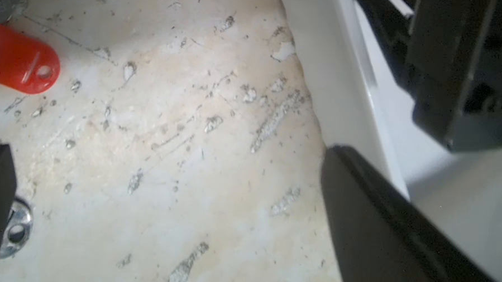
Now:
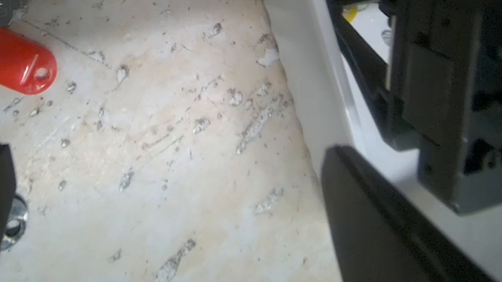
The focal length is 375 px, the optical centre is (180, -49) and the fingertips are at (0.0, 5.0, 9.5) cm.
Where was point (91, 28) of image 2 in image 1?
[96, 23]
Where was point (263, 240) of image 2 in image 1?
[280, 242]
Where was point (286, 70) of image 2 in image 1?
[303, 64]
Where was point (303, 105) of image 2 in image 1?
[320, 101]
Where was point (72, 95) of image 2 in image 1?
[76, 93]
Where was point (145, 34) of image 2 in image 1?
[153, 28]
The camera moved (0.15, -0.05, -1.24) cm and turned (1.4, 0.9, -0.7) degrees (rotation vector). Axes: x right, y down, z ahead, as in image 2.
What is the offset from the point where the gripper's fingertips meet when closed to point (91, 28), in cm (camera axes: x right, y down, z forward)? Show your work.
Match in image 1: (96, 23)
Lens distortion: small
Without the rotation = (96, 23) rotated by (-1.4, -0.9, 0.7) degrees = (88, 32)
Disparity in y = 32 - 28 = 4 px, too small to triangulate
Depth by eye ~ 18.6 cm
Right of the camera ~ -4.4 cm
Down from the camera ~ 3.6 cm
From the fingertips = (right, down, depth) - fingertips = (-4.4, 3.6, 18.6) - (0.0, 5.0, 9.5) = (-4.4, -1.4, 9.1) cm
Would closing now pinch that exact spot? no
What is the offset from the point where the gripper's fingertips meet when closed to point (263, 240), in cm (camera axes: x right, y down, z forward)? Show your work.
Match in image 1: (280, 242)
Lens distortion: small
Without the rotation = (280, 242) rotated by (-1.4, -0.9, 0.7) degrees = (272, 257)
Disparity in y = 257 - 240 = 17 px
Pixels from centre = 257 - (-49) = 306 px
Depth = (focal length * move down - pixels from centre * move ahead) / disparity = (375 * (-0.05) - 306 * (-1.24)) / 17 = (-18.75 - (-379.44)) / 17 = 360.69 / 17 = 21.2 cm
Right of the camera ~ 4.7 cm
Down from the camera ~ 15.4 cm
From the fingertips = (right, down, depth) - fingertips = (4.7, 15.4, 21.2) - (0.0, 5.0, 9.5) = (4.7, 10.4, 11.7) cm
Would closing now pinch that exact spot? no
